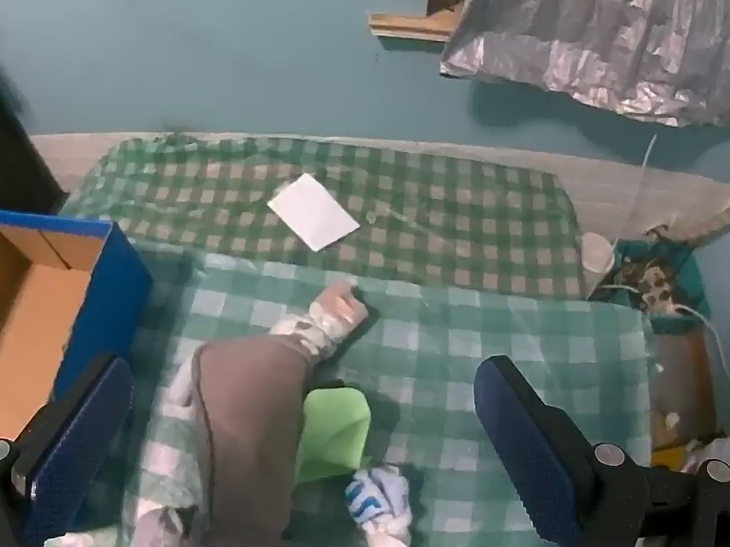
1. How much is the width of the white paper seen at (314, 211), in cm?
12
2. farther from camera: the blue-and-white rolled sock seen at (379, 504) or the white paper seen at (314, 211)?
white paper
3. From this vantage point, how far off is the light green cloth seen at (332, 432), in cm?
34
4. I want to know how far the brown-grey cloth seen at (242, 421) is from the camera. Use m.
0.35
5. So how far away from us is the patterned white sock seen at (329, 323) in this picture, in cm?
41
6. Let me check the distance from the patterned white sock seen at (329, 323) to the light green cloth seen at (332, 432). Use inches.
4
